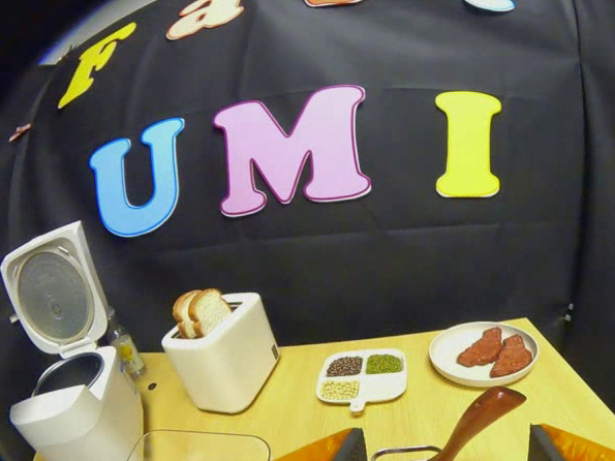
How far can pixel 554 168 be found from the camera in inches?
27.15

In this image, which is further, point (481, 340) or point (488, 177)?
point (488, 177)

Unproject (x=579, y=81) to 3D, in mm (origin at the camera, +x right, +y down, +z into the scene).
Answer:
(710, -578, 649)

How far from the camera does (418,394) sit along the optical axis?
0.440 metres

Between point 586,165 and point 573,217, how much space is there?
0.624ft

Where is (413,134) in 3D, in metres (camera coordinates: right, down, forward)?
(0.230, -0.264, 0.731)

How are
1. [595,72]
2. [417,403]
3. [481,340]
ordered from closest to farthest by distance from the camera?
[417,403]
[481,340]
[595,72]

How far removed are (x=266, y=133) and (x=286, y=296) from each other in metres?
0.443

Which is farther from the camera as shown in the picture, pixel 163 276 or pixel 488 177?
pixel 163 276

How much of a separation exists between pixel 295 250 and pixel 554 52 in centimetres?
98.3

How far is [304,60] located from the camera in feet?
2.431

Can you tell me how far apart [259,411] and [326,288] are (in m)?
0.381

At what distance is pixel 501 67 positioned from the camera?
0.683 metres

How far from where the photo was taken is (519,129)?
2.279 ft

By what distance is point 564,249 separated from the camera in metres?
0.707

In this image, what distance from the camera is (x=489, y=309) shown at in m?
0.750

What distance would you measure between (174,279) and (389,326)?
59.3 cm

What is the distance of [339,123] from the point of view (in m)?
0.746

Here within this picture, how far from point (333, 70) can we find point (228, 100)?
0.868 feet

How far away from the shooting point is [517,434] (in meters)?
0.279

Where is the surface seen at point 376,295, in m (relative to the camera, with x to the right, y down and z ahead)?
(0.167, 0.178, 0.777)

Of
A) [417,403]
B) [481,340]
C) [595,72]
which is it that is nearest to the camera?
[417,403]

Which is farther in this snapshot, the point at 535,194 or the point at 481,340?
the point at 535,194
